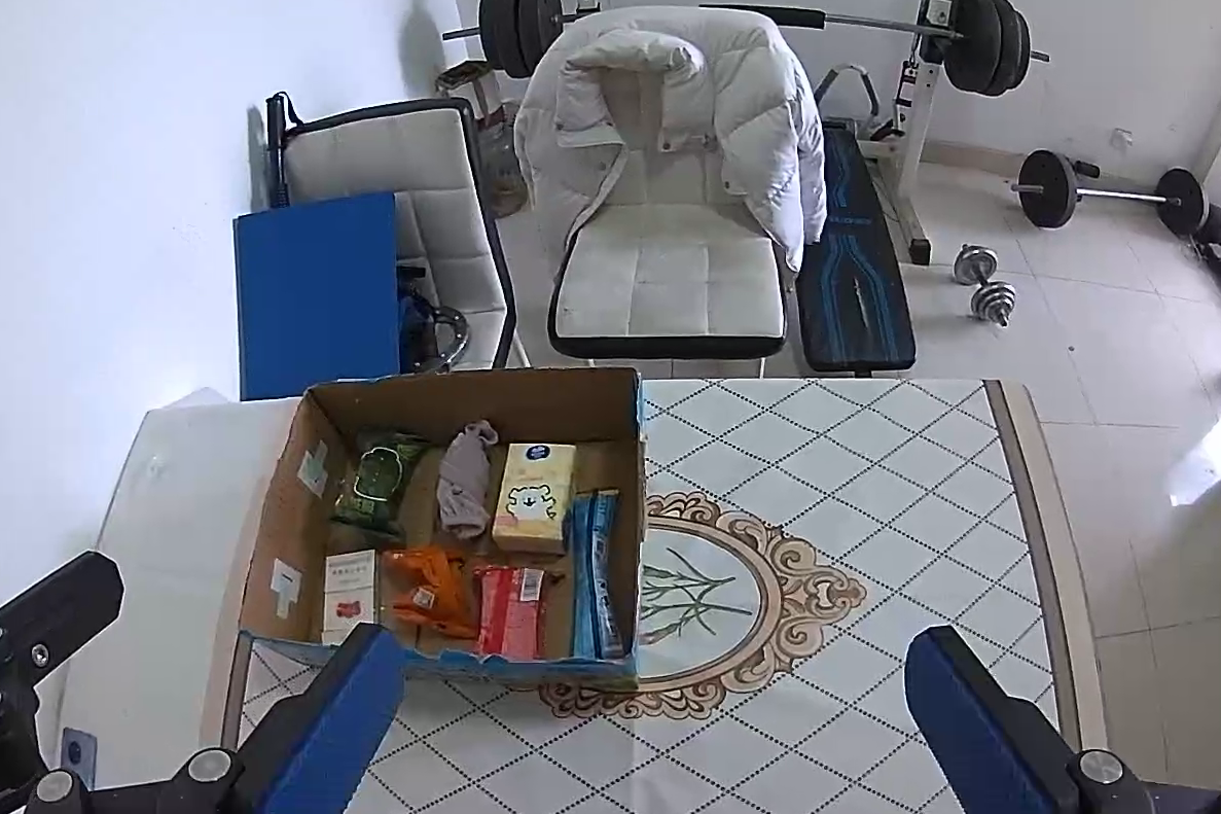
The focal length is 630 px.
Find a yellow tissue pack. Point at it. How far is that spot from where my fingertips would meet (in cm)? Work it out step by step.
Where the fingertips would meet: pixel (657, 626), depth ~ 12.9 cm
Yellow tissue pack: pixel (537, 497), depth ~ 54.9 cm
Forward = object depth - fingertip depth = 54.9 - 12.9 = 42.0 cm
Right of the fingertips ~ -10.2 cm
Down from the fingertips ~ 0.3 cm
Total distance = sqrt(forward**2 + right**2 + down**2) = sqrt(42.0**2 + (-10.2)**2 + 0.3**2) = 43.2 cm
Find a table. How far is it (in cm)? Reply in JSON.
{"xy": [761, 783], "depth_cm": 46.3}
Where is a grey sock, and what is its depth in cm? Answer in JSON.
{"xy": [465, 480], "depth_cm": 57.8}
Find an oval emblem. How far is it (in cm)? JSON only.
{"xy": [710, 598], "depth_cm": 55.1}
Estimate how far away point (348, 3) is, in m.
1.075
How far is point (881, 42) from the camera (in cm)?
167.0
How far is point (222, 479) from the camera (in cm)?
64.5
